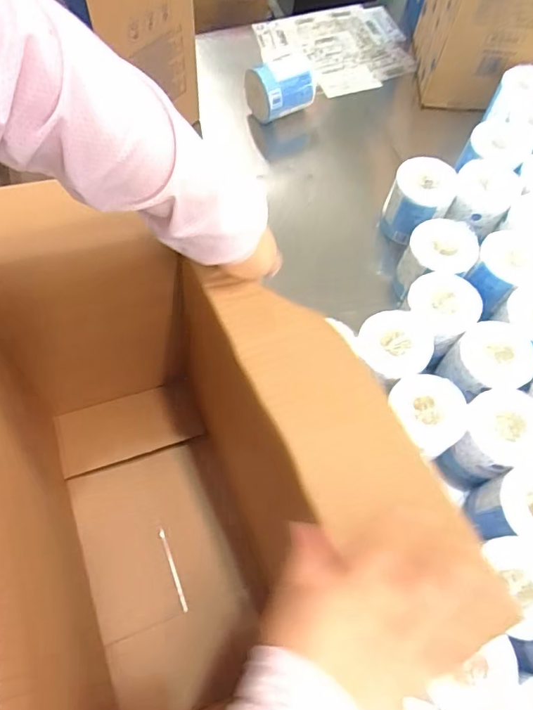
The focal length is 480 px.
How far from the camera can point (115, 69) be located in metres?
0.302

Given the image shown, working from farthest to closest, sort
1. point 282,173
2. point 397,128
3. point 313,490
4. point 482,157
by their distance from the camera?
point 397,128, point 282,173, point 482,157, point 313,490

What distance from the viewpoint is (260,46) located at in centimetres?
113.9

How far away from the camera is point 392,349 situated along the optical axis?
2.159ft

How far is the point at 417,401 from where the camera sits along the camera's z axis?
0.628 m

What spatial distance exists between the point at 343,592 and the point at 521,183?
2.551ft

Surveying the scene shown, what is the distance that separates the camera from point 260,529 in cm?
63.6

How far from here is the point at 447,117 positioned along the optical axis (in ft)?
3.473

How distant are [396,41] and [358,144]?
0.327m

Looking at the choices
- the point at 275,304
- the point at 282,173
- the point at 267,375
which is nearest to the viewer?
the point at 267,375

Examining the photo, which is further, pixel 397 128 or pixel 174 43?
pixel 397 128

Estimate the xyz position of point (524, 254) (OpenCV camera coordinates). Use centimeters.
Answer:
(39.4, -15.3, 75.3)

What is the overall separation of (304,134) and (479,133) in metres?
0.372

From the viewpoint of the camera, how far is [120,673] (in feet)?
1.759

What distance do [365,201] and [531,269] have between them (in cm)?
42.2

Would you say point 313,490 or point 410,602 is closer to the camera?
point 410,602

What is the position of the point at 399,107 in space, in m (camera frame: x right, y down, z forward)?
(0.292, -0.544, 1.075)

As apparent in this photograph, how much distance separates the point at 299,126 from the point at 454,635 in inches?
40.85

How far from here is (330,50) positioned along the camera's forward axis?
1141 millimetres

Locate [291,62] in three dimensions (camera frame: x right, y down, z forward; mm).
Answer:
(48, -574, 956)

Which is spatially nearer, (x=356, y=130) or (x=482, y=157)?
(x=482, y=157)

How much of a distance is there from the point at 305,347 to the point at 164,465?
34.6 centimetres

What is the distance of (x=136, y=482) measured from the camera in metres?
0.657
